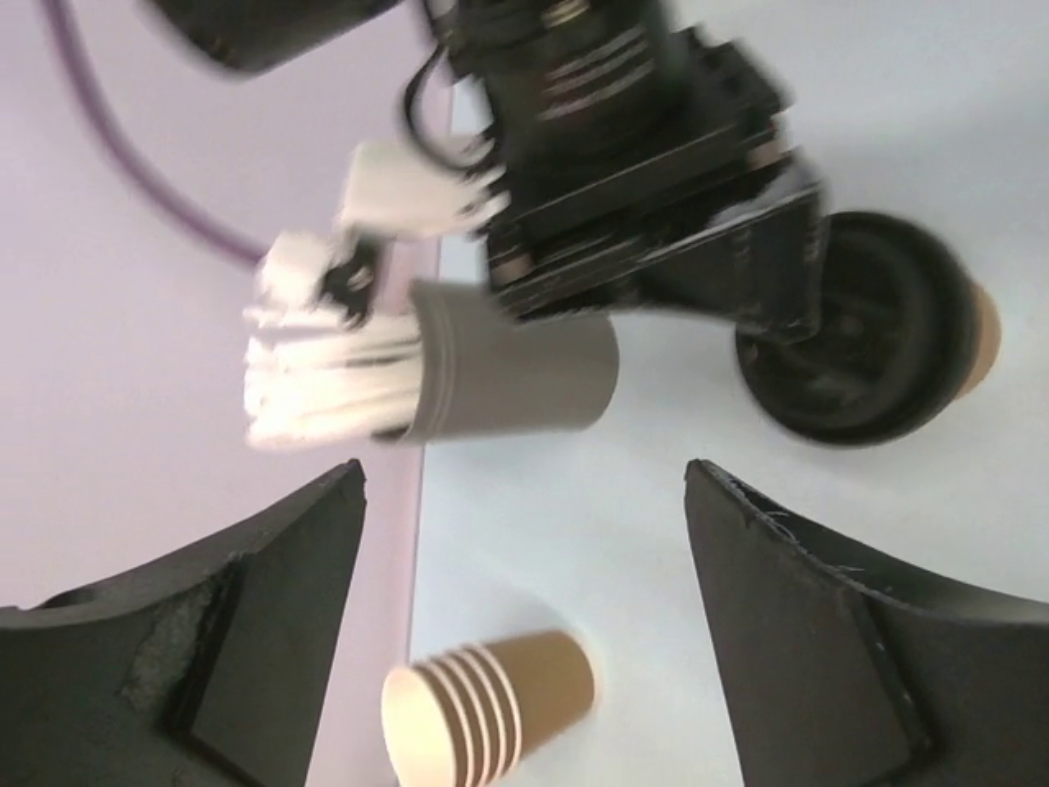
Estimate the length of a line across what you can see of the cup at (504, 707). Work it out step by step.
Physical size ≈ 15.1 cm
Edges: (387, 742), (596, 680)
Size in pixels = √((596 - 387)² + (742 - 680)²) = 218 px
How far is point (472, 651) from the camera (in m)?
0.432
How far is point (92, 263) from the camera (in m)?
0.477
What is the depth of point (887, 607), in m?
0.068
